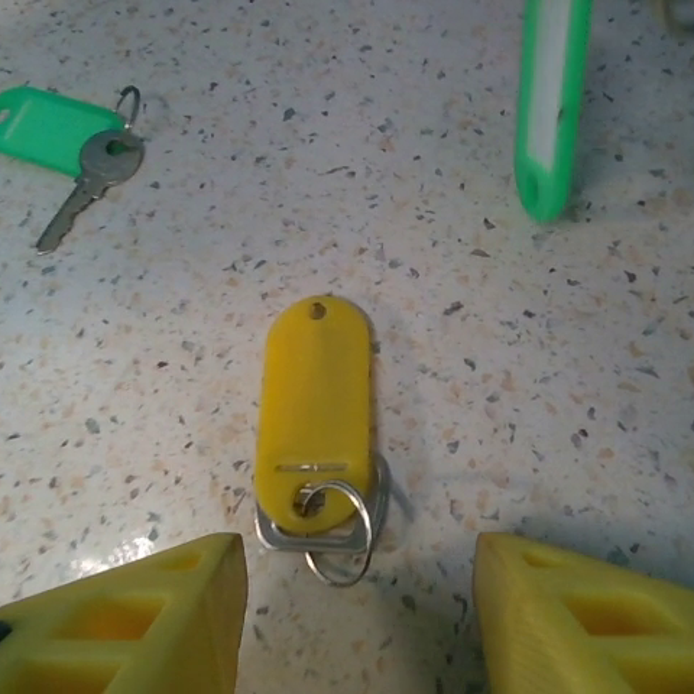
Question: Compared with the yellow-tagged key at (315, 405), which side edge of the frame is the green key at (58, 133) farther from, right or left? Return JSON.
Answer: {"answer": "right"}

Question: If I drag the green key at (58, 133) straight toward the yellow-tagged key at (315, 405), which way does it move in the image, left or right? Return JSON.
Answer: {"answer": "right"}

